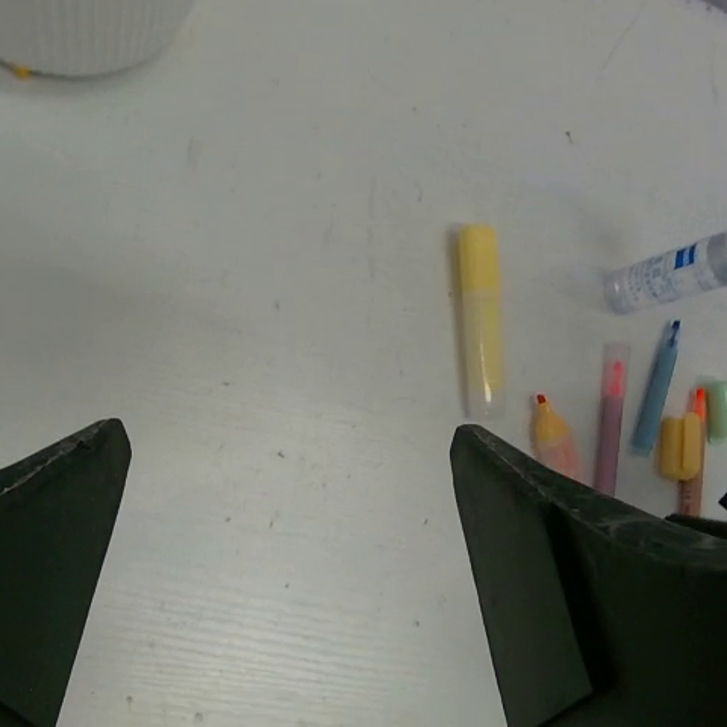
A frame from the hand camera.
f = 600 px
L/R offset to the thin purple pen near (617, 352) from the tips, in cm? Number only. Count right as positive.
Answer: 21.7
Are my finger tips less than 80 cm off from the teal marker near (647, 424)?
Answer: Yes
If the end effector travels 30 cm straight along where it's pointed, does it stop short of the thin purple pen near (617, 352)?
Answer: No
